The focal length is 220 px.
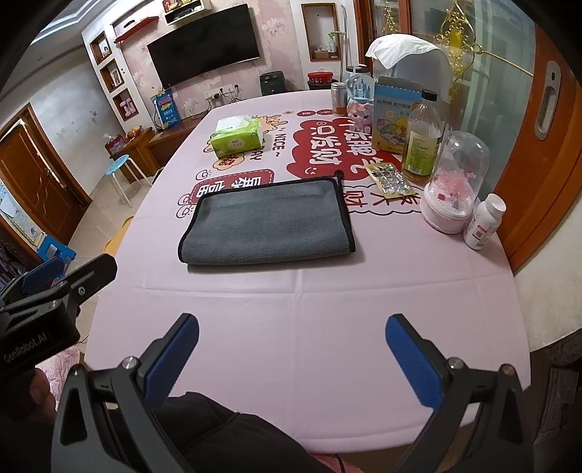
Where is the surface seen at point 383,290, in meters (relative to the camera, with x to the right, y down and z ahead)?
(0.134, 0.059, 0.304)

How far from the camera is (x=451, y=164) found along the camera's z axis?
27.5 centimetres

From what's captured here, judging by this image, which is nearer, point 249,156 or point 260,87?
point 249,156

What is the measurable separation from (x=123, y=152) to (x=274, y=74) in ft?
5.96

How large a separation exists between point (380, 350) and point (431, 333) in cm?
8.1

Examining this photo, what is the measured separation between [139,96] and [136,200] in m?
1.27

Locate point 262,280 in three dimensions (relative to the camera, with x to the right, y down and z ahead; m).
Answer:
(-0.048, 0.047, 0.343)

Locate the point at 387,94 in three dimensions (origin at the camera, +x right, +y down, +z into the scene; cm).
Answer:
(20.7, -33.9, 36.4)

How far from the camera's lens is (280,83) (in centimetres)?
158.2

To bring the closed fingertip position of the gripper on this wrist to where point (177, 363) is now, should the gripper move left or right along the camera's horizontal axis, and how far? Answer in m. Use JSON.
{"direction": "left", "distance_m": 0.052}

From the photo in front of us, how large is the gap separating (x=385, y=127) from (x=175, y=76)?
2393mm

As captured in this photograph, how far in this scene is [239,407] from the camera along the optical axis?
23.8cm

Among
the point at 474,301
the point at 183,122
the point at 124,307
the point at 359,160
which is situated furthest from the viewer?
the point at 183,122

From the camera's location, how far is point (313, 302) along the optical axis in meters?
0.31

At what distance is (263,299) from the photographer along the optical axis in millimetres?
325

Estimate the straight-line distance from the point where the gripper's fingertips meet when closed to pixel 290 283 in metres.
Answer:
0.20

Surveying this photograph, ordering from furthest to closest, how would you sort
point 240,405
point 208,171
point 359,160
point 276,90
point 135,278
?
point 276,90
point 208,171
point 359,160
point 135,278
point 240,405

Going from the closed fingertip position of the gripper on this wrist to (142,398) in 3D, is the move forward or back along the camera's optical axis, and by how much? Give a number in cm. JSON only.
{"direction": "back", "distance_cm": 8.0}

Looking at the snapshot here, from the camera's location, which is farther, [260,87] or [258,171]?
[260,87]

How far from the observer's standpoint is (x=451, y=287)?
0.932 ft

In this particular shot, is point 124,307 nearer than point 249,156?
Yes

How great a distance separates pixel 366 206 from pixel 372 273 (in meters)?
0.14

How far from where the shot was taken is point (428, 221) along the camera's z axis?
0.35 m

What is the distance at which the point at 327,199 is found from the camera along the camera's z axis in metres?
0.40

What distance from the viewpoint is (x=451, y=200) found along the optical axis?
311 mm

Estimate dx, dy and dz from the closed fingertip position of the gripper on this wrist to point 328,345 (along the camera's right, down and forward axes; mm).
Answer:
(47, 90, 145)

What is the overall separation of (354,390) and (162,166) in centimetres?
277.6
